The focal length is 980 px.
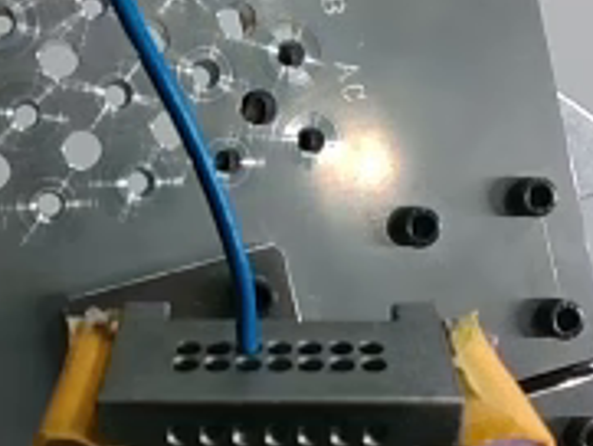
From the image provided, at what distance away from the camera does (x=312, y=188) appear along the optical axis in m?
0.224

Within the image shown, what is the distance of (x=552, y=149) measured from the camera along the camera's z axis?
0.238m

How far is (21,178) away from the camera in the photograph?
0.208 meters

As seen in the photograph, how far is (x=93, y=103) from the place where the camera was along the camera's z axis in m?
0.211

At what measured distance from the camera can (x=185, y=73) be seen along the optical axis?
0.706 feet

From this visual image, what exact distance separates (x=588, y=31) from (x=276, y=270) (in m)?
0.110

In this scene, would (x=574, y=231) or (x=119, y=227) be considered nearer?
(x=119, y=227)

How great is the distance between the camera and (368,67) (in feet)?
0.740

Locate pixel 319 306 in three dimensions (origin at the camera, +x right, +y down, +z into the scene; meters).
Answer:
(0.005, 0.019, 0.226)

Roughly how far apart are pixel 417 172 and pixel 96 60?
3.04 inches

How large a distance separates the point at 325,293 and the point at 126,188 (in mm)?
51

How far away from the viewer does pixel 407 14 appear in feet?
0.746

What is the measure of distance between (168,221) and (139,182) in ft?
0.035

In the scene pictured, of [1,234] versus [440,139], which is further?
[440,139]

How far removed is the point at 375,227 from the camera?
22.8 cm

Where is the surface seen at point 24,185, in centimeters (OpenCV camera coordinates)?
(-5.8, -0.8, 20.8)

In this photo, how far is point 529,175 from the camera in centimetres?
23.7

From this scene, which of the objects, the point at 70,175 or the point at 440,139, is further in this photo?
the point at 440,139

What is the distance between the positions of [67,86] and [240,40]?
0.039m

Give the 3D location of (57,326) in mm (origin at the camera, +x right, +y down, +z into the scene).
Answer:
(-52, 22, 212)

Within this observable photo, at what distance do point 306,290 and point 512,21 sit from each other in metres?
0.080
